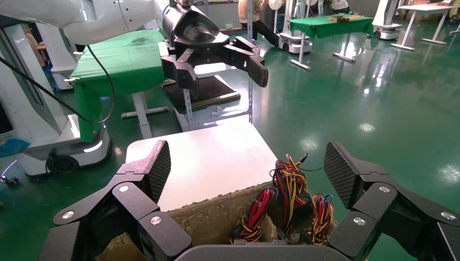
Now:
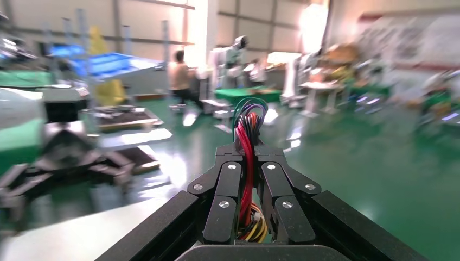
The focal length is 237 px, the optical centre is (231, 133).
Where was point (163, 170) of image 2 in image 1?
[240, 101]
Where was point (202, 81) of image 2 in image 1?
[276, 11]
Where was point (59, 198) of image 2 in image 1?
[150, 123]
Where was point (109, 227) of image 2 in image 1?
[202, 142]
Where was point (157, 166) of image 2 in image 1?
[237, 96]
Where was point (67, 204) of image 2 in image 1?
[157, 128]
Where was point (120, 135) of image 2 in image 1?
[201, 64]
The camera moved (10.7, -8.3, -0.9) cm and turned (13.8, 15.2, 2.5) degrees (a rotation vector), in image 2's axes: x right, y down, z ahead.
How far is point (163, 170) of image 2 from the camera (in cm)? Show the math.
Same point in image 1: (240, 101)
Lens distortion: small
Without the rotation = (240, 101) rotated by (-13.8, -15.2, -2.5) degrees = (176, 160)
Parallax in x = 176 - 163 = 13 px
Pixels from centre = 176 - 231 = -55 px
Depth = (focal length * move right - pixels from centre * move ahead) / parallax = (237 * 10.7 - (-55) * (-0.9)) / 13 = (2535.9 - 49.5) / 13 = 2486.4 / 13 = 191.3 cm
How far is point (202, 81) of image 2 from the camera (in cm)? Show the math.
Same point in image 1: (276, 11)
Lens distortion: small
Without the rotation = (276, 11) rotated by (-13.8, -15.2, -2.5) degrees = (208, 77)
Parallax in x = 208 - 202 = 6 px, too small to triangulate
Depth by eye ≈ 499.5 cm
